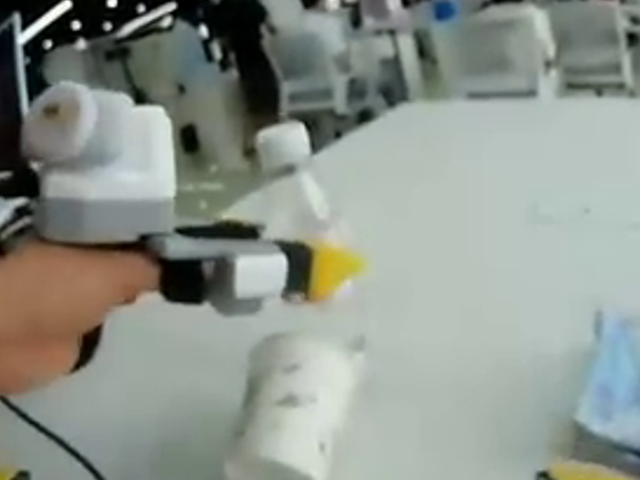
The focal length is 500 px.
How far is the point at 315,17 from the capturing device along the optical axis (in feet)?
9.504

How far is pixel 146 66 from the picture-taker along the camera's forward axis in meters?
4.287

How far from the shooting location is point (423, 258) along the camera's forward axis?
0.485 m

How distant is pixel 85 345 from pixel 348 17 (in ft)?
12.001

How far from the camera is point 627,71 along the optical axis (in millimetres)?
2399

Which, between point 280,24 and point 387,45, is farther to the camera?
point 387,45

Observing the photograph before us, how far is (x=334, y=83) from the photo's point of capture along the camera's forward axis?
290.8cm

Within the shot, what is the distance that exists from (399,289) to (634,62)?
292.2 cm

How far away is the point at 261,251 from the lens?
0.793 feet

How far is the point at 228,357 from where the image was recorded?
1.335 ft

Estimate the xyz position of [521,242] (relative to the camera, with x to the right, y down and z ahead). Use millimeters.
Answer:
(201, 1, 468)

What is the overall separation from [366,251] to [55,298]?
0.368m

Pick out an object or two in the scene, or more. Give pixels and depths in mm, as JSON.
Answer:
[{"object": "white paper cup", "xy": [291, 408], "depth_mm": 252}, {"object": "bottle", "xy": [287, 190], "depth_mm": 314}]

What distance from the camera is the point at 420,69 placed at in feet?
12.324

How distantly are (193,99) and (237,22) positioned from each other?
3.292 ft

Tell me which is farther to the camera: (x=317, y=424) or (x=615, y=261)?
(x=615, y=261)

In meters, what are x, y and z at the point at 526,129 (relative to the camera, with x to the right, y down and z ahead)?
(0.366, -0.196, 0.816)

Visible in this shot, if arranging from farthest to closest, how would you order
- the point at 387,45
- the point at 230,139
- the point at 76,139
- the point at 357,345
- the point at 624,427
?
the point at 230,139, the point at 387,45, the point at 357,345, the point at 624,427, the point at 76,139
